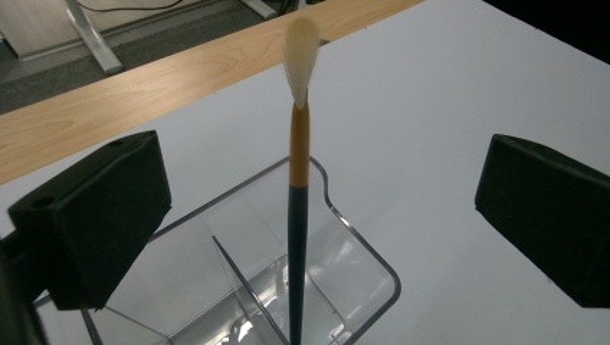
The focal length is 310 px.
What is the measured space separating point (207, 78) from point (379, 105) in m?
0.175

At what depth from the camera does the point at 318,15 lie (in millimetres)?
412

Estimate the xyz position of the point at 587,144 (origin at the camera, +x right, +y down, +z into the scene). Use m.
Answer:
(0.258, -0.026, 0.283)

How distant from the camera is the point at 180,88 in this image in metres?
0.309

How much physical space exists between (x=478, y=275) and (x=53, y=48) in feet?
5.442

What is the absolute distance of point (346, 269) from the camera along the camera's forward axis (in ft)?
0.645

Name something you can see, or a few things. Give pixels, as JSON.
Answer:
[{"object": "paintbrush", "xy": [299, 178]}, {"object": "clear divided holder", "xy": [360, 252]}]

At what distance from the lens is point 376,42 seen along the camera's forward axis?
0.352 metres

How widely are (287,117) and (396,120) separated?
0.099 metres

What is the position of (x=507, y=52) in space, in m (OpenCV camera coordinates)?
(0.235, -0.140, 0.361)

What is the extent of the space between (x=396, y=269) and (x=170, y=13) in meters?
1.686

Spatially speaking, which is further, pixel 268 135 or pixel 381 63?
pixel 381 63

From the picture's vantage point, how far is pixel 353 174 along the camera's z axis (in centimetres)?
24.3

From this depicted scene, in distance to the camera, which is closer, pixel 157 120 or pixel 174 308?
pixel 174 308

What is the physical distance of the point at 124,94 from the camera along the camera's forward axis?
0.977 ft

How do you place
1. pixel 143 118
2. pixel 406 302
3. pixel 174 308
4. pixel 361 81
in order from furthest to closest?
pixel 361 81
pixel 143 118
pixel 406 302
pixel 174 308

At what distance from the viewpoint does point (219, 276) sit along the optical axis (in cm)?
17.8

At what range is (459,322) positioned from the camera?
186 millimetres
